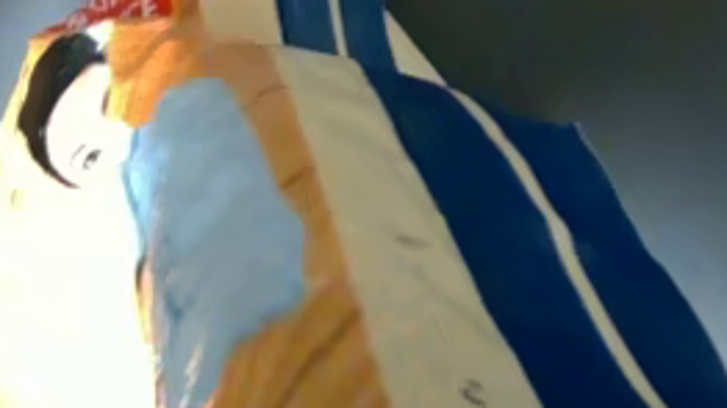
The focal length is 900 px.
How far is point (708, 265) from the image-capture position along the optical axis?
0.120m

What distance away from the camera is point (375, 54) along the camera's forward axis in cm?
11.4

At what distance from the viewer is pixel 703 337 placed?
118 mm

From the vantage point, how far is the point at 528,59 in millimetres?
118

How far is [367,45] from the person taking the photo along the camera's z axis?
11.4 centimetres

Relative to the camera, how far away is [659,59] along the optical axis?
4.54 inches

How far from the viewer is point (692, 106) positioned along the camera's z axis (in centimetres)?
11.6
